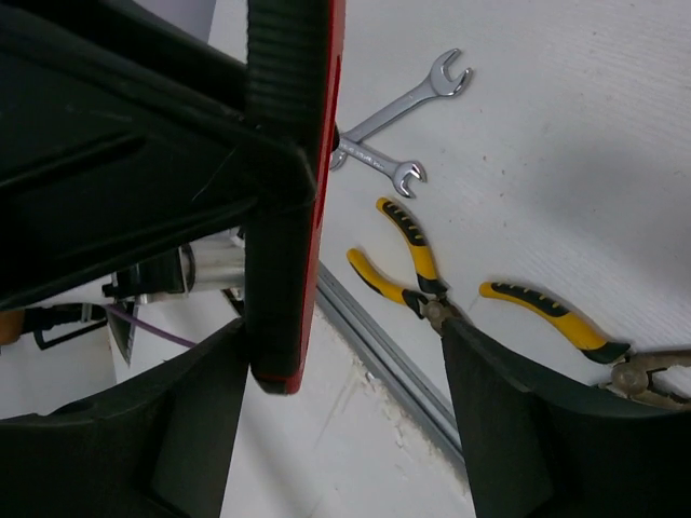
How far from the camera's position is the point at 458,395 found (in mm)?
128

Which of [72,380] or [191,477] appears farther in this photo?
[72,380]

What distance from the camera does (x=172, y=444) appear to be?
0.084 metres

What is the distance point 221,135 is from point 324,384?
15.40 inches

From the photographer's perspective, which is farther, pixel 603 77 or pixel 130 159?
pixel 603 77

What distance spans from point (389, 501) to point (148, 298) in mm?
307

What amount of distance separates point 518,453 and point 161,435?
0.227 ft

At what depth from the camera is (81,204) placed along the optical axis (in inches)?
3.59

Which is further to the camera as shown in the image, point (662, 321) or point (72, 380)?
point (72, 380)

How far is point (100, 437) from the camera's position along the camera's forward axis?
6.1 centimetres

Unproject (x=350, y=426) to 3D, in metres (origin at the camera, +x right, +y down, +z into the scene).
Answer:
(-0.001, 0.163, 0.418)

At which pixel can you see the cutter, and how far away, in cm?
[279, 291], 11.3 cm

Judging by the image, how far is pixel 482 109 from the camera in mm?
297

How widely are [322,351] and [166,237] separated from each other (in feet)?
1.190

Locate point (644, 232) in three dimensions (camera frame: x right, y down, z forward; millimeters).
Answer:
(162, -16, 233)

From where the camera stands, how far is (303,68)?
8.2 centimetres

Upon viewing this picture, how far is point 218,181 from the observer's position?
0.089 metres

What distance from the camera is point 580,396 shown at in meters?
0.077
